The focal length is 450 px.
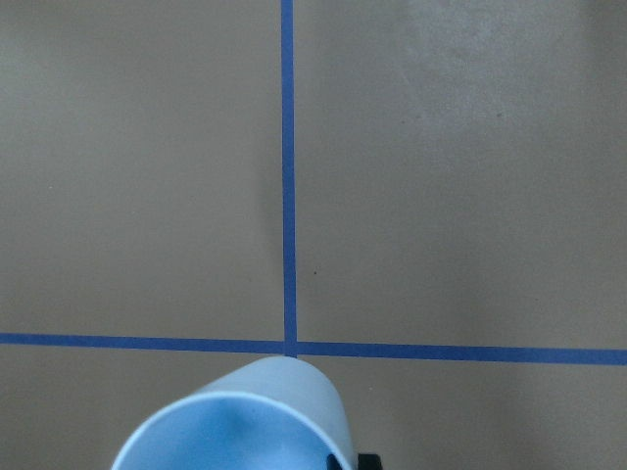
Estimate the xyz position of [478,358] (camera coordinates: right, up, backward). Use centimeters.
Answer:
(11.5, -8.8, -31.6)

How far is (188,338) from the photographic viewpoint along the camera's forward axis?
37.6 centimetres

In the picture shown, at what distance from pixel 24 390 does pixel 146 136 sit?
0.26 metres

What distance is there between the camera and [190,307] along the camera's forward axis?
377mm

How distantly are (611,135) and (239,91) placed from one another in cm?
27.4

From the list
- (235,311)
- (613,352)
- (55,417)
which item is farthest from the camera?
(55,417)

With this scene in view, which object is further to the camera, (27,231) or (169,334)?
(27,231)

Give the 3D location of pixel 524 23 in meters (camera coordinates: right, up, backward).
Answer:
(0.148, 0.147, -0.315)

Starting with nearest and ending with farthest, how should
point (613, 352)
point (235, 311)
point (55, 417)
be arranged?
point (613, 352), point (235, 311), point (55, 417)

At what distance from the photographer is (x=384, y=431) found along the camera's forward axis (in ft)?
1.09

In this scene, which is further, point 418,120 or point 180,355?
point 180,355

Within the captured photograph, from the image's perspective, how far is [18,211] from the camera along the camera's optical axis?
0.43 metres

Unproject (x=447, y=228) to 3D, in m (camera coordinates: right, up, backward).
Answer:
(0.096, 0.003, -0.325)

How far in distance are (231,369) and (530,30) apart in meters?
0.34

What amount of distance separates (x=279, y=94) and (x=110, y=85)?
0.535 ft

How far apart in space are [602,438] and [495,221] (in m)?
0.16

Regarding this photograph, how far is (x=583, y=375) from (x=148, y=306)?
33.4cm

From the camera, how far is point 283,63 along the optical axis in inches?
14.29

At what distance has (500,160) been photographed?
1.040 ft

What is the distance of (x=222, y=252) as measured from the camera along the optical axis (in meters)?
0.37

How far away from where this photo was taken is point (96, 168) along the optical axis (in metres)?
0.41

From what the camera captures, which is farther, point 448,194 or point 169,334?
point 169,334

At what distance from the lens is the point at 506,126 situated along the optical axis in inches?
12.46
